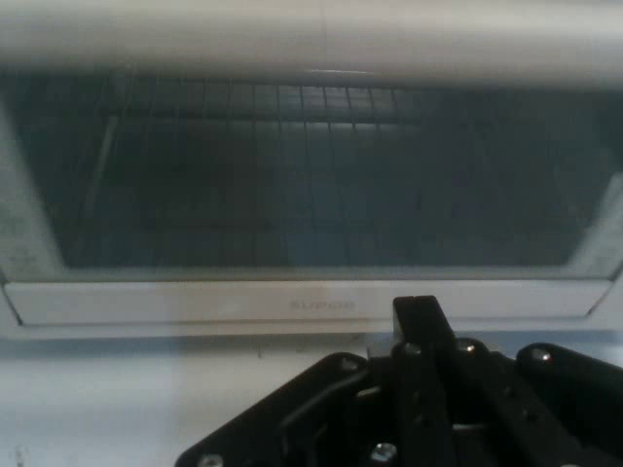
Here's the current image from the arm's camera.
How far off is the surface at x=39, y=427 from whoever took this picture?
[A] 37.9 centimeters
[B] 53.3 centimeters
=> A
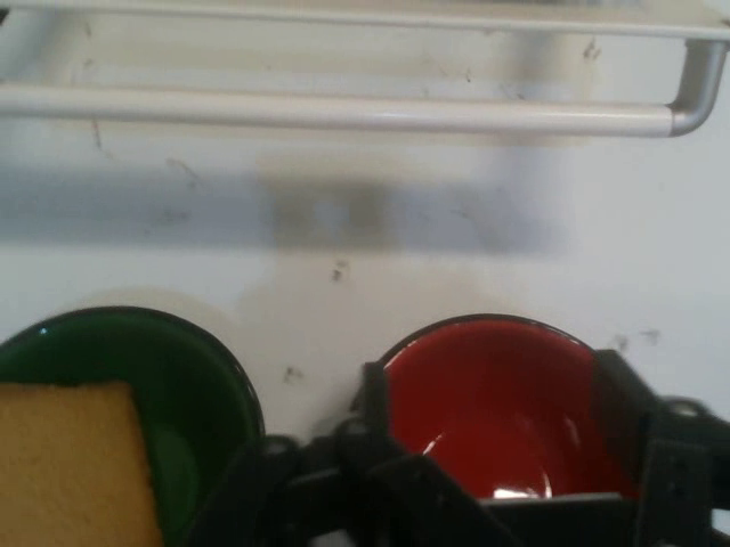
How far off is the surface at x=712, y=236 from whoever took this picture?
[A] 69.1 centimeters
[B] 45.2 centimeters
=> B
